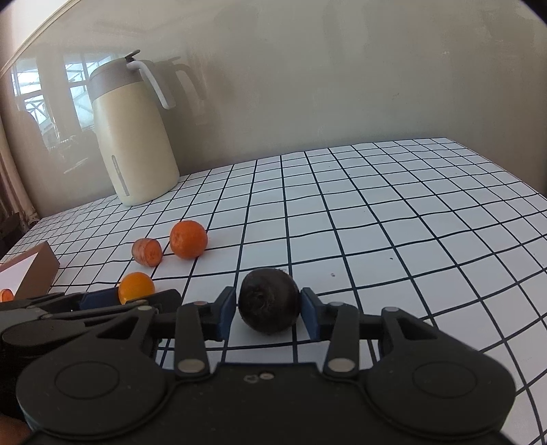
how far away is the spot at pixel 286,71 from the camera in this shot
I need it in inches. 16.4in from the camera.
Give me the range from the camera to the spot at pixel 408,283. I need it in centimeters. Close to 17.0cm.
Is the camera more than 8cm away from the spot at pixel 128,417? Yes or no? no
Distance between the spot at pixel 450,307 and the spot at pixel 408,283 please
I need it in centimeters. The distance is about 4.0cm.
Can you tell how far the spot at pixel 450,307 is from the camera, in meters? Approximately 0.139m.
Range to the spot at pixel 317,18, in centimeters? It's 35.3cm away.
